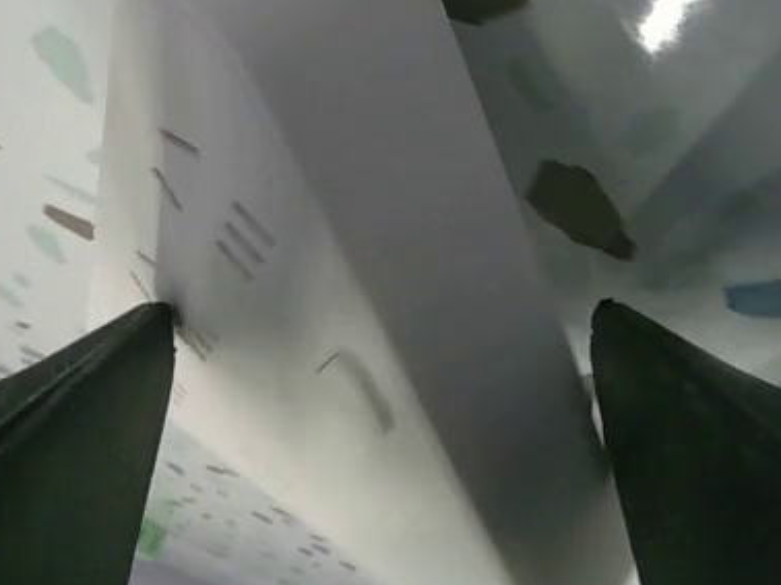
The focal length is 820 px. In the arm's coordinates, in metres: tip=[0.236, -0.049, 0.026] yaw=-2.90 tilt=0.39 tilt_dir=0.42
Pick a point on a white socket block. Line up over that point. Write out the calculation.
White socket block: at (333, 298)
Spot straight below the gripper: (380, 323)
Offset right in the image ≈ 0.002 m
Offset up in the image ≈ 0.040 m
Image right, in the arm's axes = (cos(yaw), sin(yaw)) = (cos(-2.90), sin(-2.90)) = (-0.971, -0.239)
Image up, in the arm's axes = (-sin(yaw), cos(yaw)) = (0.239, -0.971)
Move = offset right · image right + offset up · image up = 0.002 · (-0.971, -0.239) + 0.040 · (0.239, -0.971) = (0.008, -0.039) m
New position = tip + move = (0.236, -0.049) + (0.008, -0.039) = (0.244, -0.088) m
Distance to move = √(0.008² + (-0.039)²) = 0.040 m
Lined up already (within 0.02 m)? 0.040 ≥ 0.02, so no
